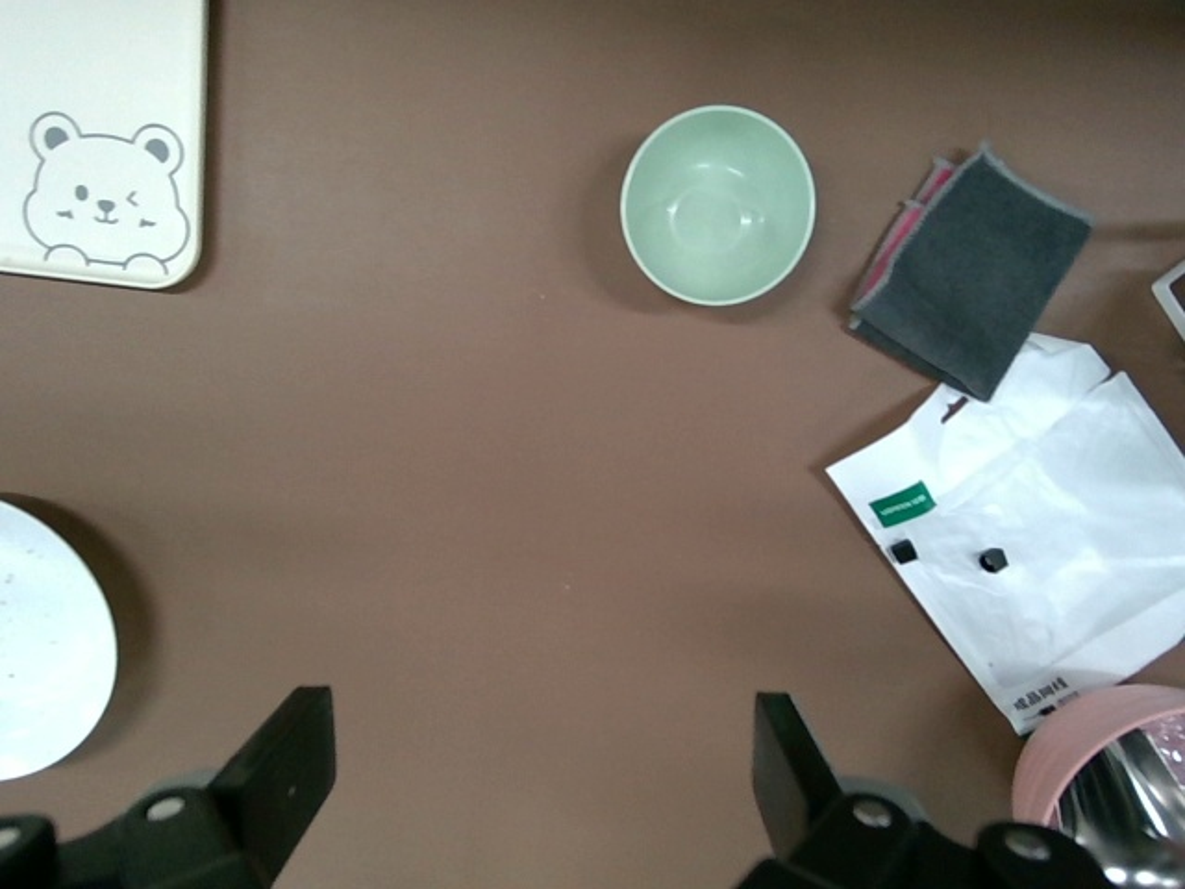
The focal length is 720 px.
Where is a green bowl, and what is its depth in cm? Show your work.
Pixel: (715, 204)
Edges: (718, 106), (718, 306)
Size in pixels = 306 - 106 = 200 px
True size: about 12.3 cm
Distance from the camera = focal length * true size / size in pixels = 720 * 12.3 / 200 = 44.3 cm
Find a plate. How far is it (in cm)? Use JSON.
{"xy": [45, 665], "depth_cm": 54.0}
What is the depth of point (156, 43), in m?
0.483
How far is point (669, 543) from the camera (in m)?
0.535
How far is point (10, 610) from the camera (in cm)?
53.6
